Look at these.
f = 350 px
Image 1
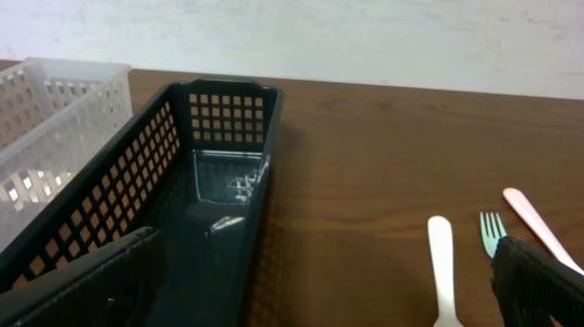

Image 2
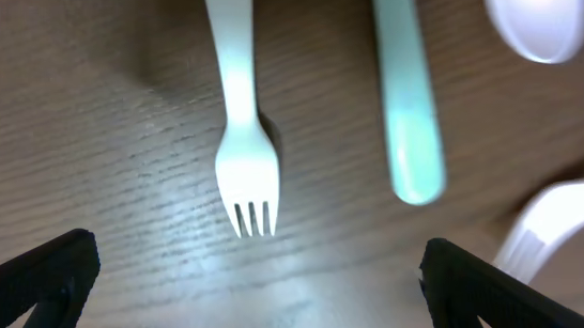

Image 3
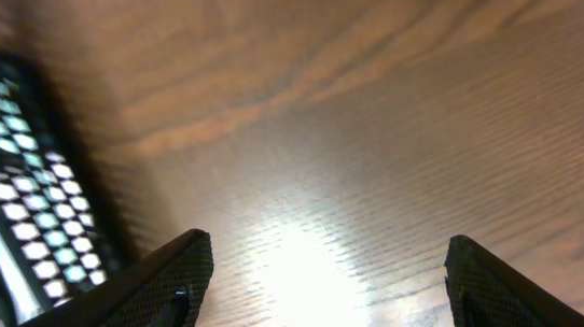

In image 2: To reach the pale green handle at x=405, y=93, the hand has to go right.
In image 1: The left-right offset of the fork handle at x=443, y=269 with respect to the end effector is 9.8 centimetres to the right.
